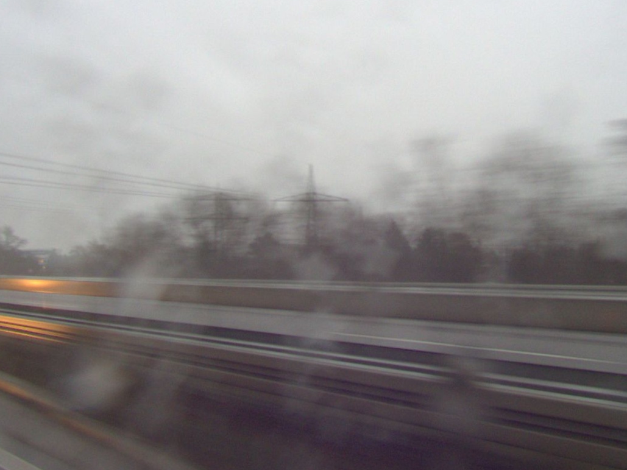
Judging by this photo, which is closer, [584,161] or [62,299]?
[62,299]

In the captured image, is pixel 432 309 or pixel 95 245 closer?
pixel 432 309

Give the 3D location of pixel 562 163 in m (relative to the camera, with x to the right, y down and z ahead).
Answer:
(8.79, -2.46, 20.98)

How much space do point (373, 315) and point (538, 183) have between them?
61.9 ft

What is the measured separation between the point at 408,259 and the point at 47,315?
706cm

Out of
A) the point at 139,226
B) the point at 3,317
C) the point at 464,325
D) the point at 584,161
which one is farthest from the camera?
the point at 139,226

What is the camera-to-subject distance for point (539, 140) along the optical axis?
2152 cm

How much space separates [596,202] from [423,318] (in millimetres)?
18025

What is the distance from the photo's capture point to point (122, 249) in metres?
42.3

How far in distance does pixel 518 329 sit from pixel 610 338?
0.56 m

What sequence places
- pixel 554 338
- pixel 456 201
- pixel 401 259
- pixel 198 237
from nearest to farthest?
pixel 554 338 → pixel 401 259 → pixel 456 201 → pixel 198 237

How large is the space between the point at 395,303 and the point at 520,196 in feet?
63.5

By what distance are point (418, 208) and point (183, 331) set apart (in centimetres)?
1265

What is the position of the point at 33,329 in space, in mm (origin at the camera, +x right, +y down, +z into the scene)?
(-3710, 1231, 8352)

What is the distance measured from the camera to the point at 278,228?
3713cm

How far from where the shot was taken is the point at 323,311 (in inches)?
182

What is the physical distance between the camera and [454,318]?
12.4 feet

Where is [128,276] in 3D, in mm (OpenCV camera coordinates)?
(-10353, 2294, 34938)

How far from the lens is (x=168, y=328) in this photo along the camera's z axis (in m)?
14.7

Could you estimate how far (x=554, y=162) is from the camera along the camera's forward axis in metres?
21.8

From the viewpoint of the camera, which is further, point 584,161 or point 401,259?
point 584,161

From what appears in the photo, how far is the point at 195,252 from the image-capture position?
38.0 meters

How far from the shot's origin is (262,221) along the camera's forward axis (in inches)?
1423
